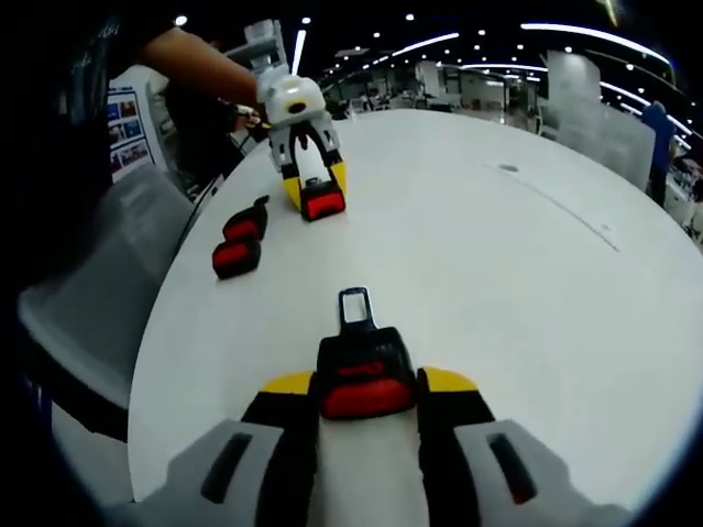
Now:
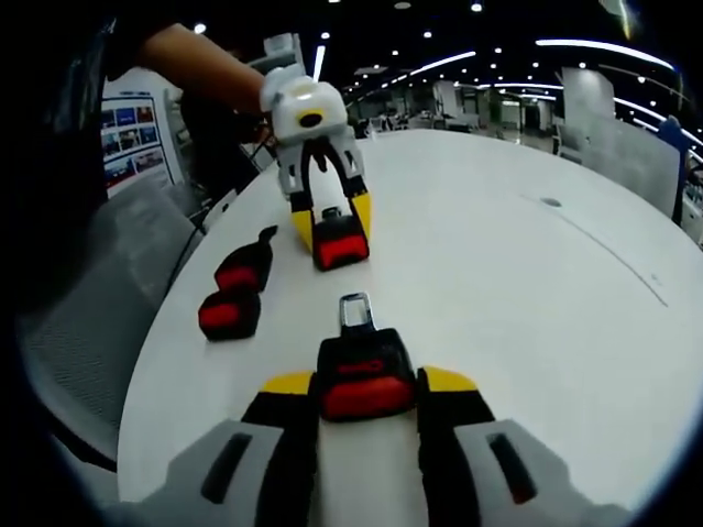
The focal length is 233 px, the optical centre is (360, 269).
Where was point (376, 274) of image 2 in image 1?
[352, 221]
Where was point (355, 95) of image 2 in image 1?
[336, 77]
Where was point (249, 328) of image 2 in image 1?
[253, 264]
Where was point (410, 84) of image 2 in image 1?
[392, 65]
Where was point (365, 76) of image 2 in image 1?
[346, 58]
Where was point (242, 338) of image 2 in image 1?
[247, 274]
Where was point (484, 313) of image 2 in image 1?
[436, 241]
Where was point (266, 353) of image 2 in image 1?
[267, 281]
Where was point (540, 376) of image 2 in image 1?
[485, 283]
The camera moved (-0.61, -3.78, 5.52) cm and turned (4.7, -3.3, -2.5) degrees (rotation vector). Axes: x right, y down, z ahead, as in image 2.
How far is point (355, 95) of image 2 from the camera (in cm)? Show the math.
In image 1: (336, 77)
Lens distortion: too large to triangulate
Depth by eye ~ 498.7 cm
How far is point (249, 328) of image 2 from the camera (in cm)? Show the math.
In image 1: (253, 264)
Lens distortion: too large to triangulate
Depth by eye ~ 16.4 cm
